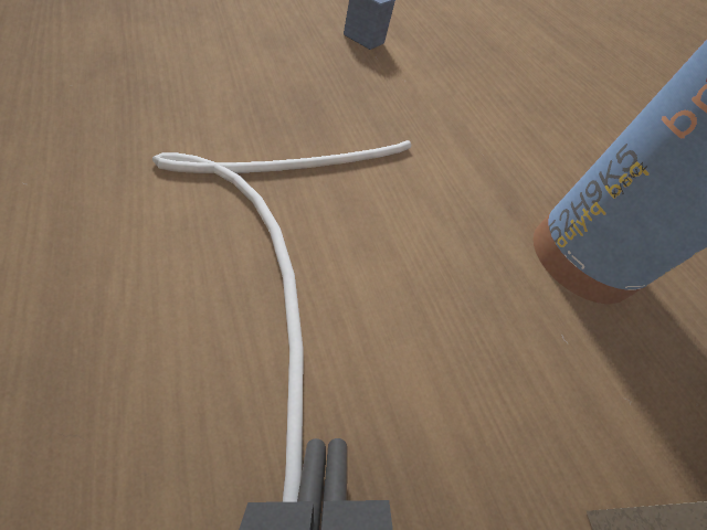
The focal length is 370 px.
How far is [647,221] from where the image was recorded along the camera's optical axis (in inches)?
6.39

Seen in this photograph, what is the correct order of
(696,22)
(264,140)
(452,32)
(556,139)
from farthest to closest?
(696,22)
(452,32)
(556,139)
(264,140)

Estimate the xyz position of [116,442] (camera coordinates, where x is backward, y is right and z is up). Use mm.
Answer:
(-123, -78, -58)

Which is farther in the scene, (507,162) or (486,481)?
(507,162)

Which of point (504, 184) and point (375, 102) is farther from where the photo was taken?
point (375, 102)

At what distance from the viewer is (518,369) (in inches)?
6.70

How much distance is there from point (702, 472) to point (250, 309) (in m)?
0.20

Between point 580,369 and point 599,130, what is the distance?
0.806 feet

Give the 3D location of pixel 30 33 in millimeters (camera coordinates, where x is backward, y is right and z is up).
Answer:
(-240, -208, 149)

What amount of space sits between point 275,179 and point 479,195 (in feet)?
0.42

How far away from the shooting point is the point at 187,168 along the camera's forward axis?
7.67 inches

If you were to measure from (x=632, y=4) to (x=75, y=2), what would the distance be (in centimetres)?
77.2

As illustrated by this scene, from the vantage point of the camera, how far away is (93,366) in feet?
0.44

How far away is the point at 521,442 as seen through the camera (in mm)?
151

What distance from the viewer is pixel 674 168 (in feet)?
0.48

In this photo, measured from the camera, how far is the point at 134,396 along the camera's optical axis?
5.20 inches

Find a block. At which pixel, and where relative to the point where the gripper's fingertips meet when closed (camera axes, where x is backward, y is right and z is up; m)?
[368, 21], offset (-0.181, 0.021, 0.266)

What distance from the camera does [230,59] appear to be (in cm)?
27.1
